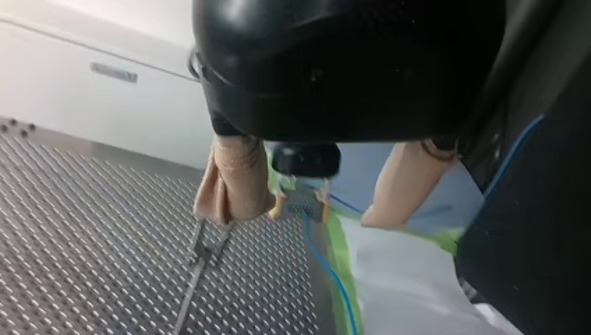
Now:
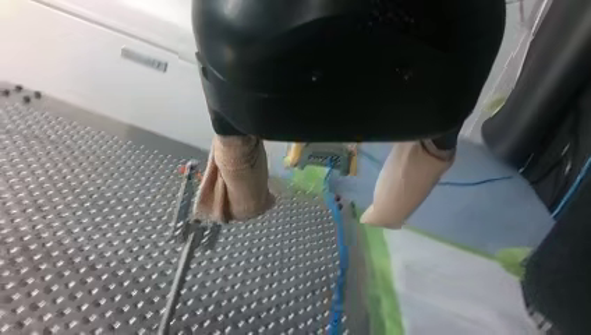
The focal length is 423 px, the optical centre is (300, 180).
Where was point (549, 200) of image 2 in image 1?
[481, 182]
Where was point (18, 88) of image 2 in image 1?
[13, 122]
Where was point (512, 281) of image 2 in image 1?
[446, 257]
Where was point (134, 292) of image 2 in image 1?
[151, 301]
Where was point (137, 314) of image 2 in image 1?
[156, 318]
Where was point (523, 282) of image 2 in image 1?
[455, 258]
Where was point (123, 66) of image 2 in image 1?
[92, 80]
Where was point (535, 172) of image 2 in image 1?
[471, 159]
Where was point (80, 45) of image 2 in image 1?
[49, 61]
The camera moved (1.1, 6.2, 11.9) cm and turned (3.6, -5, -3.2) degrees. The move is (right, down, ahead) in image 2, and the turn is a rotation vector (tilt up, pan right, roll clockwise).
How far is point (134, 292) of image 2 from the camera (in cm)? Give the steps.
In image 1: (151, 301)
Lens distortion: small
Corrected for the turn = (151, 301) rotated by (-3.6, 5, 3.2) degrees = (182, 319)
Shift in x = 182 − 134 = 48 px
Pixels from centre = 182 − 300 = -118 px
Depth = (focal length × move right − pixels from centre × move ahead) / shift = (423 × 1.1 − (-118) × 11.9) / 48 = (465.3 − (-1404.2)) / 48 = 1869.5 / 48 = 38.9 cm
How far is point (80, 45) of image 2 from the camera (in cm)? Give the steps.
In image 1: (49, 61)
Lens distortion: small
Corrected for the turn = (49, 61) rotated by (-3.6, 5, 3.2) degrees = (106, 82)
Shift in y = 82 − 45 = 37 px
Pixels from centre = 82 − 180 = -98 px
Depth = (focal length × move down − pixels from centre × move ahead) / shift = (423 × 6.2 − (-98) × 11.9) / 37 = (2622.6 − (-1166.2)) / 37 = 3788.8 / 37 = 102.4 cm
